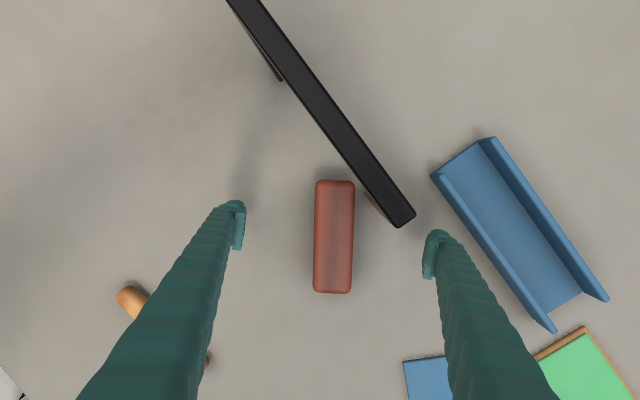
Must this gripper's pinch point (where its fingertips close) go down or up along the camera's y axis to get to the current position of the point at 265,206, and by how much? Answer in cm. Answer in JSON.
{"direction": "up", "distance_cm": 3.1}

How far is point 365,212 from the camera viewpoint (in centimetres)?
33.5

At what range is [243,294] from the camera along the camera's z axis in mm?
356

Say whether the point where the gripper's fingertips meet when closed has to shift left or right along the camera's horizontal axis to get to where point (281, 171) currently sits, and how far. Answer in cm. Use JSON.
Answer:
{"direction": "left", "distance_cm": 6.2}

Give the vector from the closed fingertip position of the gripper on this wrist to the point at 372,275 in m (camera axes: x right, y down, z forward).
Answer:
(0.051, 0.056, 0.043)

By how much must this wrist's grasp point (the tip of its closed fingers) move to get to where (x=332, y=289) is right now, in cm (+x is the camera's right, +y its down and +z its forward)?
(-0.1, 6.2, 0.8)

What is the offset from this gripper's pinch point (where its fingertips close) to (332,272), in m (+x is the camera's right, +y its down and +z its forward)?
(-0.001, 0.042, 0.006)

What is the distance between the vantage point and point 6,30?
336mm

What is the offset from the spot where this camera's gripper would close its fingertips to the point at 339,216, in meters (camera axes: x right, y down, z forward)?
(0.006, -0.021, -0.001)

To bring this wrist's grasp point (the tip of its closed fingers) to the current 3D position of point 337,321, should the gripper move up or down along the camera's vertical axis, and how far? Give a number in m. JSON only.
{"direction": "down", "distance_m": 0.117}

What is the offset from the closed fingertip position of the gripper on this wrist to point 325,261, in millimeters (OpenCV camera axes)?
(-9, 30, 5)

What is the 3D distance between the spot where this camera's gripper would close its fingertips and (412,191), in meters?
0.112

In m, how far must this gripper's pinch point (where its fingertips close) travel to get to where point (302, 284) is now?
0.093

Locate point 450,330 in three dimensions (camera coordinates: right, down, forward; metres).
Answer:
(0.063, 0.063, 0.133)

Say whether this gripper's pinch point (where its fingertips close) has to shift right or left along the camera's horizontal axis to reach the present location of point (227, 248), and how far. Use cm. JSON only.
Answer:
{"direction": "left", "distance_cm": 8.0}

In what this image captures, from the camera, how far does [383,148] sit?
0.326 m

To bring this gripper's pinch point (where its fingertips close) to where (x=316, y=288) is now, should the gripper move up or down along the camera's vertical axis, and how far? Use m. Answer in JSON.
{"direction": "down", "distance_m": 0.061}

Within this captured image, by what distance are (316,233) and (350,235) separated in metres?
0.038

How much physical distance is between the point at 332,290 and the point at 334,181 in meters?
0.123

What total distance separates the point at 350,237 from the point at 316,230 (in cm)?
3.8
